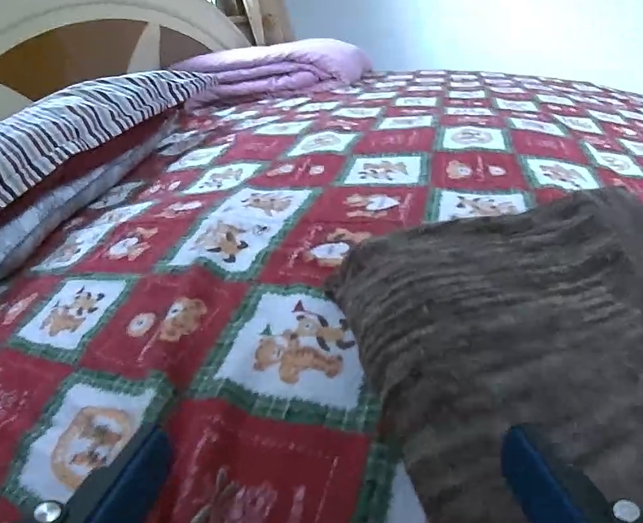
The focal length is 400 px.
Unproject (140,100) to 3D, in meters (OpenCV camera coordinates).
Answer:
(-0.291, -0.268, 0.559)

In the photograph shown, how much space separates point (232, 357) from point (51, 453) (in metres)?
0.112

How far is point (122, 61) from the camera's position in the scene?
2.582 ft

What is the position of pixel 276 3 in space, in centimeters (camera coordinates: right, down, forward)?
(-19.1, -107.8, 138.3)

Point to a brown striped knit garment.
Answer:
(572, 340)

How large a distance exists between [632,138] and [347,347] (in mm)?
654

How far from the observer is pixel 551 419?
10.6 cm

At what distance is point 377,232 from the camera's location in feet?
0.943

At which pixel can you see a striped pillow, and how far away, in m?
(41, 158), 0.378 m

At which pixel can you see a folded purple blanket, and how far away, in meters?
(280,64), 0.891 meters

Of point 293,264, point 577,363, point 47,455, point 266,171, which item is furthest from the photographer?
point 266,171

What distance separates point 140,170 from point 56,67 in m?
0.367

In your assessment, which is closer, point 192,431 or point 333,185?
point 192,431

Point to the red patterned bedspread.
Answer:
[229,262]

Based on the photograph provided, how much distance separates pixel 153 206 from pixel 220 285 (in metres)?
0.219

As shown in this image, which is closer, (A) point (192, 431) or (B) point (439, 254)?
(A) point (192, 431)

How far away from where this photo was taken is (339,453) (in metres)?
0.144

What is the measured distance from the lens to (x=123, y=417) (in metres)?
0.165

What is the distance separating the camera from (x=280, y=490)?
13.2 centimetres

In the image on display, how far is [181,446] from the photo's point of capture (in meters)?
0.147

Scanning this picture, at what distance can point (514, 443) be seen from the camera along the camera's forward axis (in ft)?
0.288
